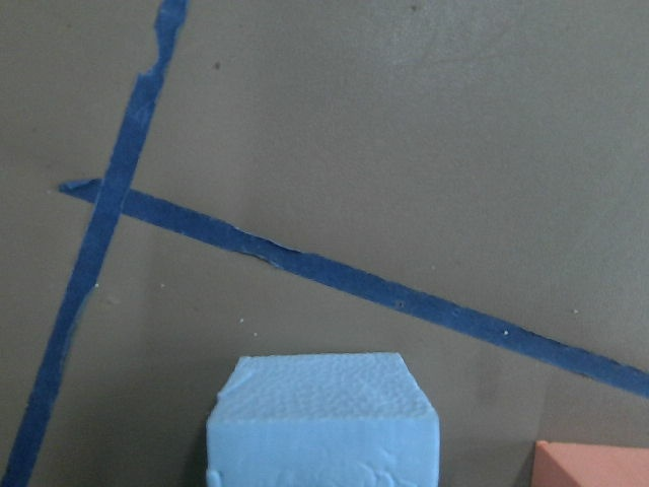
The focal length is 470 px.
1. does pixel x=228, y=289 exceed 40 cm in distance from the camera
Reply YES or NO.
NO
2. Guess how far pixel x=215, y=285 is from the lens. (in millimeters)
175 mm
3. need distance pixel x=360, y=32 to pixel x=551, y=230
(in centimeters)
10.3 cm
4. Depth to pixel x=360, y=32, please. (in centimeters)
17.2 cm
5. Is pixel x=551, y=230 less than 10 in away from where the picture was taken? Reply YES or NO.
YES
